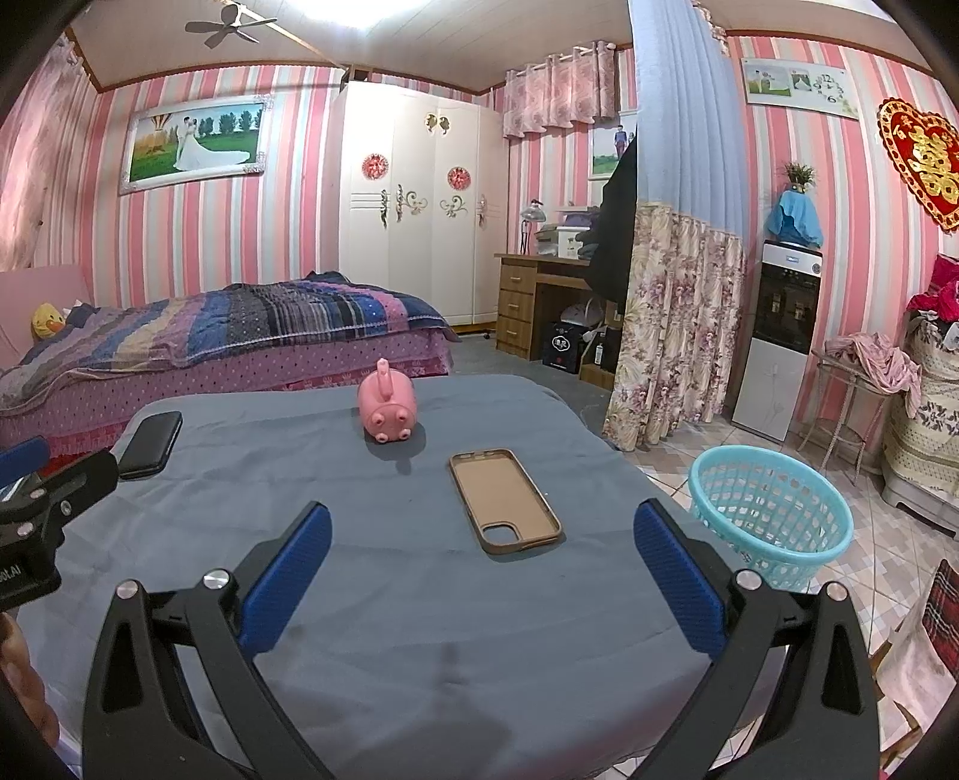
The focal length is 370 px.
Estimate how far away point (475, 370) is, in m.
2.377
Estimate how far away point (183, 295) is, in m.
2.209
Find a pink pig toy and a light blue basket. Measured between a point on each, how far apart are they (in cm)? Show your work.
Pink pig toy: at (388, 402), depth ≈ 43.4 cm
Light blue basket: at (764, 502), depth ≈ 43.2 cm
Offset in the image plane ≈ 57.6 cm
Depth offset = 43.4 - 43.2 = 0.2 cm
Total distance = √(offset in the image plane² + depth offset²) = √(57.6² + 0.2²) = 57.6 cm
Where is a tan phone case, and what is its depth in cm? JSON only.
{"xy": [497, 491], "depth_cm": 36.8}
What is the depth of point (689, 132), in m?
0.964
